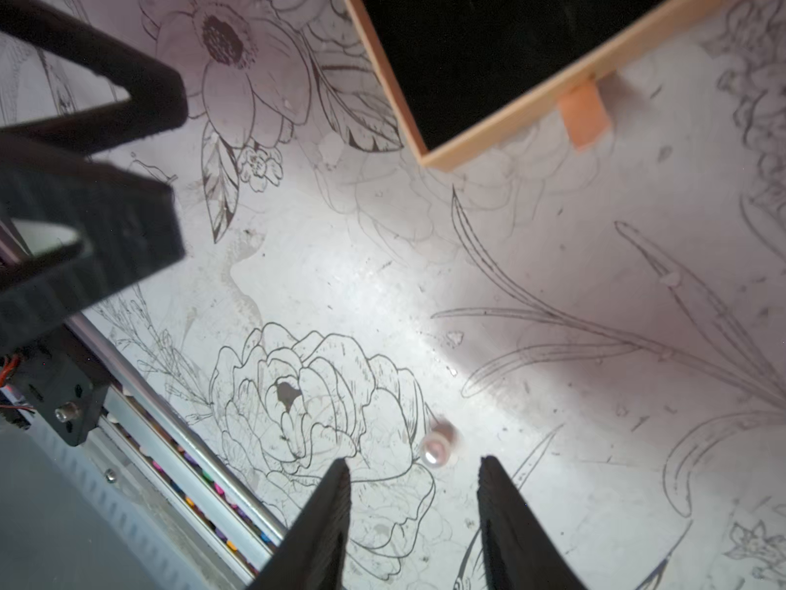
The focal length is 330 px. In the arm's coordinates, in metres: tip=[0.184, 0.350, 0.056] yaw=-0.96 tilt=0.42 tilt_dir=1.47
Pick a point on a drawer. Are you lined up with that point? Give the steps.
Drawer: at (476, 72)
Spot straight below the gripper: (453, 393)
Gap right in the picture ≈ 0.009 m
Gap up in the picture ≈ 0.107 m
Picture right, in the arm's axes = (cos(yaw), sin(yaw)) = (cos(-0.96), sin(-0.96)) = (0.574, -0.819)
Picture up, in the arm's axes = (-sin(yaw), cos(yaw)) = (0.819, 0.574)
Move = gap right × picture right + gap up × picture up = 0.009 × (0.574, -0.819) + 0.107 × (0.819, 0.574) = (0.093, 0.054) m
Target = tip + move = (0.184, 0.350) + (0.093, 0.054) = (0.277, 0.404) m
Distance to move = √(0.093² + 0.054²) = 0.108 m
Lined up (within 0.02 m)? 0.108 ≥ 0.02, so no
